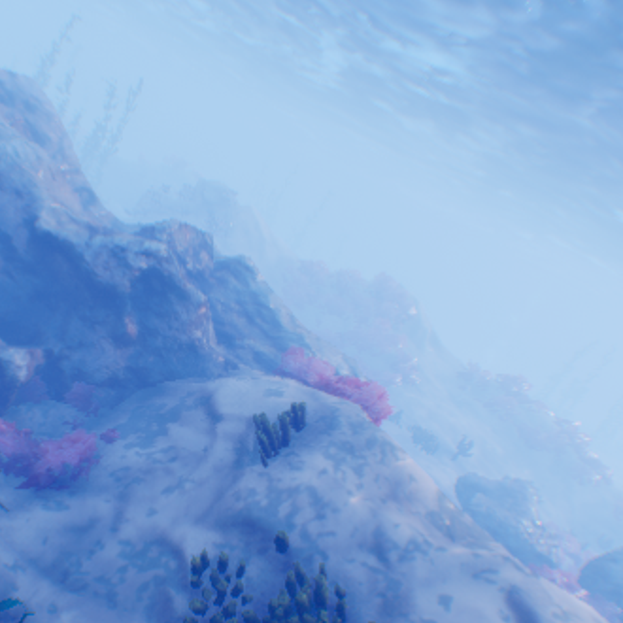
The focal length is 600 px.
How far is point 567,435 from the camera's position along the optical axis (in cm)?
3012

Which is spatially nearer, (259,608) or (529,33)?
(259,608)

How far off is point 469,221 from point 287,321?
6810 cm

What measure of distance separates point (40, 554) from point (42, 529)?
392mm

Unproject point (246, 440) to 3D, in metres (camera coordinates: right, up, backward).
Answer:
(-1.10, -2.14, -9.62)

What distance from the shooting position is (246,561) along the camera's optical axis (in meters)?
7.93

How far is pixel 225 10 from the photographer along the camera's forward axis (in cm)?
3561

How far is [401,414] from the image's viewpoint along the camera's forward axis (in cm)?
2650

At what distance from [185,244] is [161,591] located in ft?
29.0

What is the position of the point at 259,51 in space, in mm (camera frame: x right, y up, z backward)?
(-3852, 16463, -42179)

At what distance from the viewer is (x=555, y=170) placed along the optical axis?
1344 inches

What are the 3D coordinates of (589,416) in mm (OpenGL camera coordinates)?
(30834, -12678, -74444)

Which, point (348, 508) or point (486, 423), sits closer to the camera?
point (348, 508)

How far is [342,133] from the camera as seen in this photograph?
5982 centimetres

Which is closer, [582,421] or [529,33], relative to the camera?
[529,33]

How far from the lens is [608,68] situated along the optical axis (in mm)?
19800

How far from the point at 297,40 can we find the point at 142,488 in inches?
1190

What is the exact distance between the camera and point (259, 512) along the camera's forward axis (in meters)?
8.49

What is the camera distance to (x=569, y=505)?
89.7 ft

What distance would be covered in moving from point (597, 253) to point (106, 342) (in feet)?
164

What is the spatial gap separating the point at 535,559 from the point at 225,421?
10632 millimetres

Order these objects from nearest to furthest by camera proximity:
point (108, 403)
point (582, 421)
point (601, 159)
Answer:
point (108, 403) → point (601, 159) → point (582, 421)

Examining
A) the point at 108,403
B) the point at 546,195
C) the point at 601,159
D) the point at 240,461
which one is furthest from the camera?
the point at 546,195
